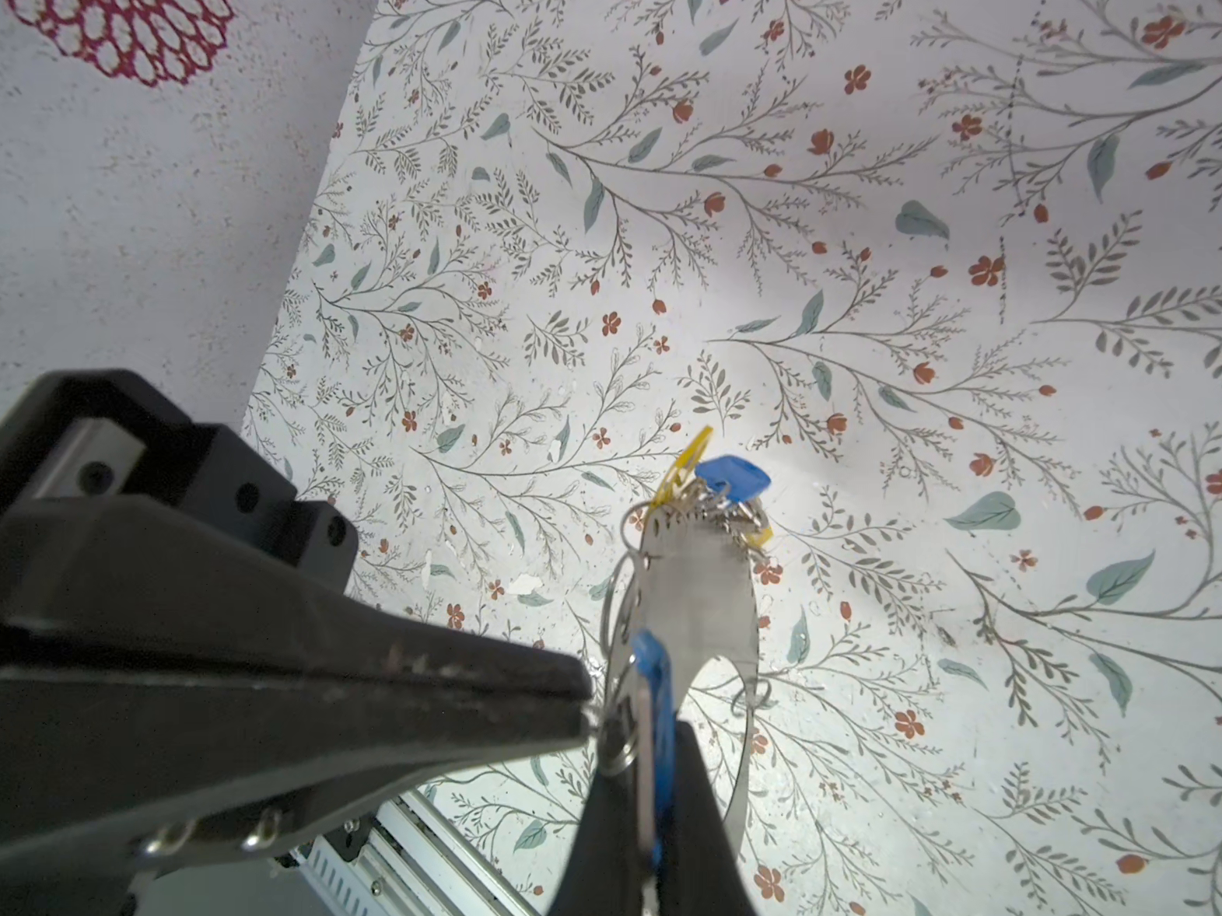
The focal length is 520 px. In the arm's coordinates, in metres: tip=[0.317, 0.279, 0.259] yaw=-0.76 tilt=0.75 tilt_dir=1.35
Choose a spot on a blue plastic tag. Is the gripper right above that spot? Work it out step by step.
Blue plastic tag: at (663, 716)
Going straight down, the gripper lands at: (822, 604)
Offset right in the image ≈ 0.007 m, ignoring height (the point only appears left of the landing spot because of the viewpoint)
Offset up in the image ≈ 0.009 m, ignoring height (the point only appears below the landing spot because of the viewpoint)
Image right, in the arm's axes = (cos(yaw), sin(yaw)) = (cos(-0.76), sin(-0.76)) = (0.725, -0.689)
Image up, in the arm's axes = (-sin(yaw), cos(yaw)) = (0.689, 0.725)
Move = offset right · image right + offset up · image up = 0.007 · (0.725, -0.689) + 0.009 · (0.689, 0.725) = (0.011, 0.002) m
Goal = tip + move = (0.317, 0.279) + (0.011, 0.002) = (0.328, 0.281) m
Distance to move = √(0.011² + 0.002²) = 0.011 m
Lined up (within 0.02 m)? 0.011 < 0.02, so yes
